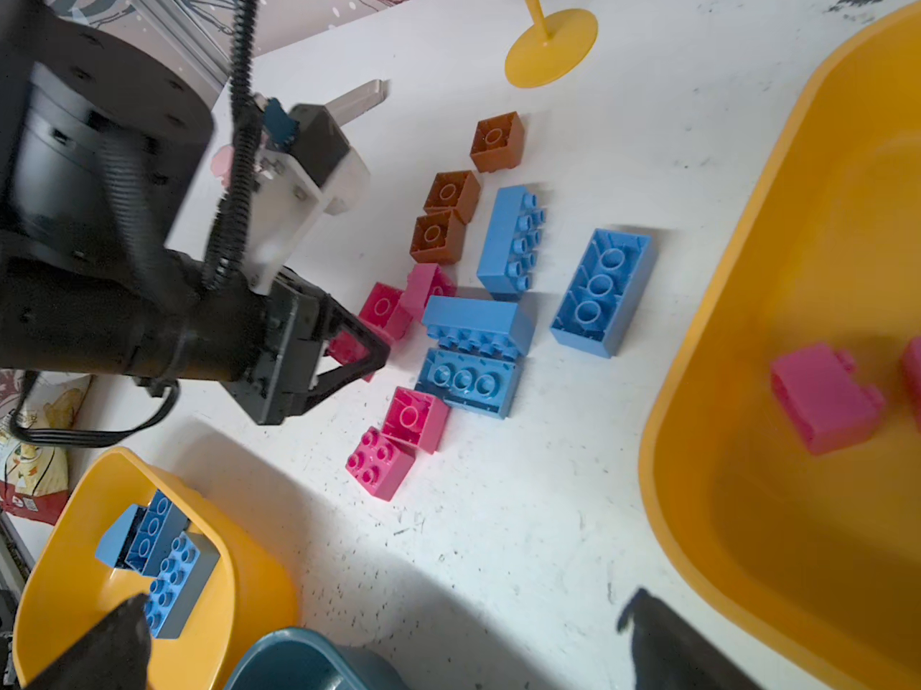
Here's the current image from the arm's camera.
Q: Jaw opening for the brown-orange studded plastic brick at 501,135? Round it.
A: 0.04 m
Q: closer one? the brown-orange studded plastic brick at 501,135 / the yellow plastic tray at 893,557
A: the yellow plastic tray
Q: Checking: how far is the pink brick at 831,408 from my camera right now? Round it.
A: 0.18 m
